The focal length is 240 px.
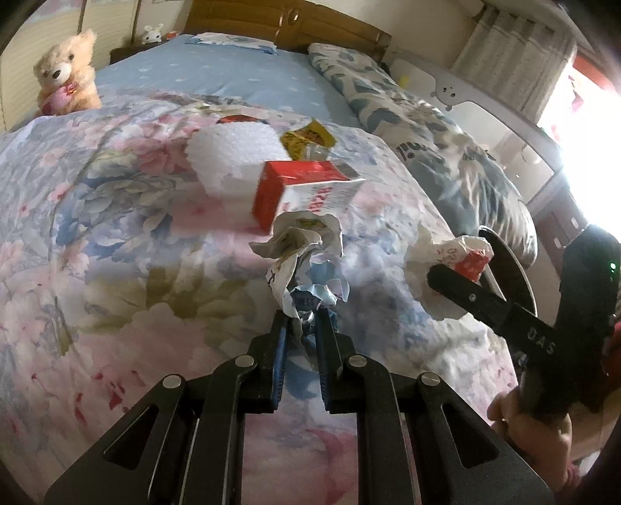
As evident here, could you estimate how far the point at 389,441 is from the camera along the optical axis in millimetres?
40

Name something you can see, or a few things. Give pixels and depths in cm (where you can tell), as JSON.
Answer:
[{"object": "bag", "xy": [446, 246], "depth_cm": 15.0}, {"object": "white foam block", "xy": [229, 152], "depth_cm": 16.0}, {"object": "teddy bear", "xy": [67, 74]}, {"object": "floral quilt", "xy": [116, 232], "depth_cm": 13.9}, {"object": "red-and-white carton", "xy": [306, 190], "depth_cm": 16.5}, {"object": "crumpled paper wad", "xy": [300, 248], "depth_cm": 11.3}]

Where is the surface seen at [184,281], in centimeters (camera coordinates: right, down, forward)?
(-7.3, 1.6, 14.0)

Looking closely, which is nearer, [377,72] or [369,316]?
[369,316]

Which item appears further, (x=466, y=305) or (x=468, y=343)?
(x=468, y=343)

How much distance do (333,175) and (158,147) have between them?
0.189 metres

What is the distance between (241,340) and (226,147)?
0.135 metres

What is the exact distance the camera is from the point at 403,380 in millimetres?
67

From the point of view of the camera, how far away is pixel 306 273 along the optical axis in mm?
110

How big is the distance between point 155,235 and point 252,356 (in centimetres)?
12.2

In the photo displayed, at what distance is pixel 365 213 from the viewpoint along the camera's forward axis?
0.239m

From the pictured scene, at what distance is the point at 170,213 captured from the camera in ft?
0.544

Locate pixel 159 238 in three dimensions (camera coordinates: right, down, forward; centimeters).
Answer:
(-10.0, -1.2, 15.0)

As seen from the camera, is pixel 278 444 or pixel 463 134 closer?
pixel 278 444

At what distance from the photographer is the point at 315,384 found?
126 mm

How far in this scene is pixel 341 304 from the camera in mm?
165

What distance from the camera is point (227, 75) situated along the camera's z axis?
65.2 centimetres

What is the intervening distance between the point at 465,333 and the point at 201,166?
278 millimetres
